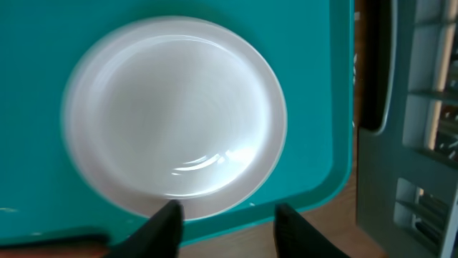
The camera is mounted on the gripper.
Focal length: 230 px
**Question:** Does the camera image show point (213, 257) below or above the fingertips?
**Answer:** Below.

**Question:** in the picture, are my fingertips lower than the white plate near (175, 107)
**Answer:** Yes.

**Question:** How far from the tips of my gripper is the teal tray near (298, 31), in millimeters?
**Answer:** Approximately 186 millimeters.

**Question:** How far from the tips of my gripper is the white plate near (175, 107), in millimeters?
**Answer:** Approximately 140 millimeters.

